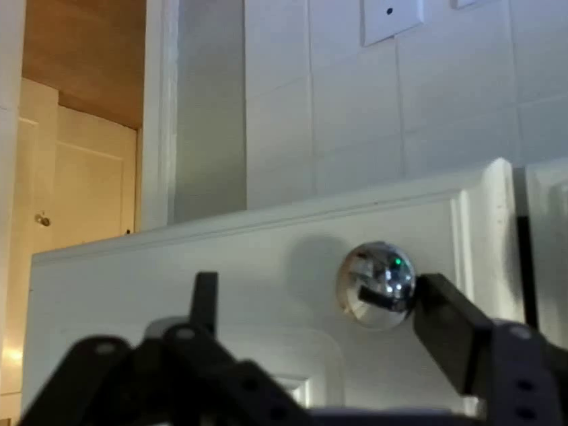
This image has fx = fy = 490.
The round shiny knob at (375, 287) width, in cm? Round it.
3 centimeters
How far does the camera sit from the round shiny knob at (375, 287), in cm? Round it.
17 centimeters
